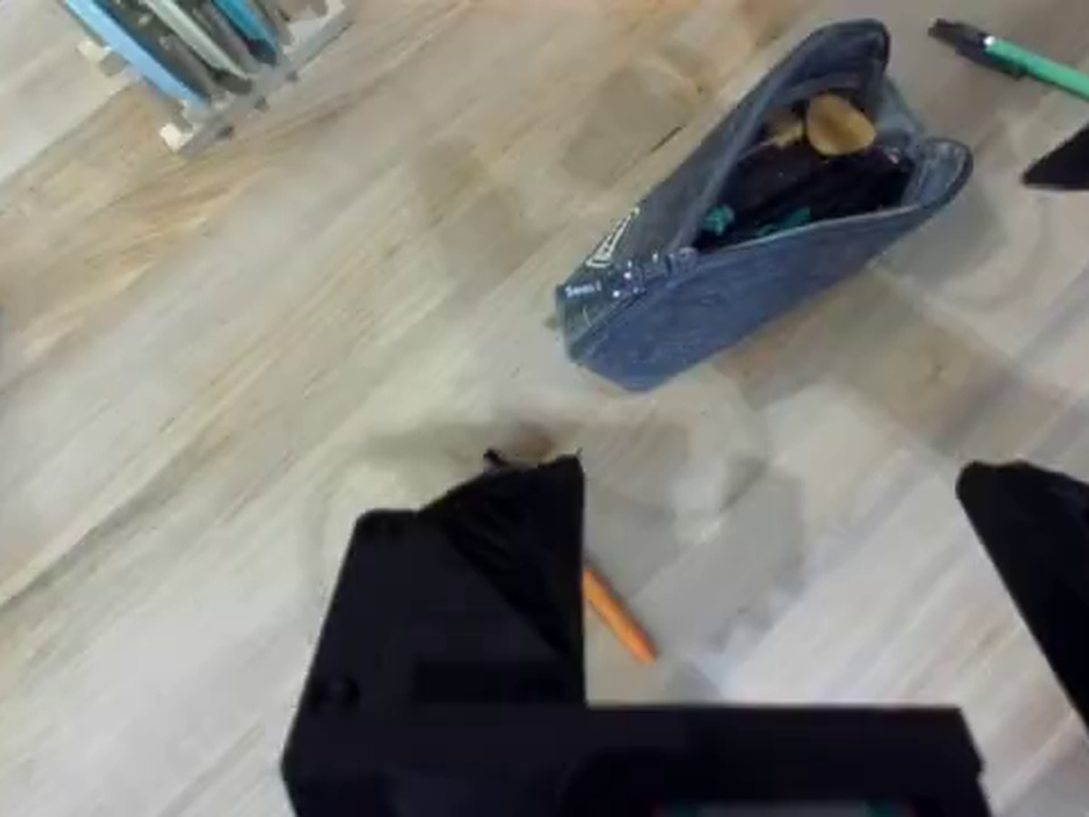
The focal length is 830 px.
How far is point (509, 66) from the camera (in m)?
0.490
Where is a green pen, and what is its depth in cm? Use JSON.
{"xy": [983, 46], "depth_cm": 50.6}
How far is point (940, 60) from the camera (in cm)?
51.1
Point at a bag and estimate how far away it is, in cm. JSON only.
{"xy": [665, 302], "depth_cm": 40.4}
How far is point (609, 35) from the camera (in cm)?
49.6
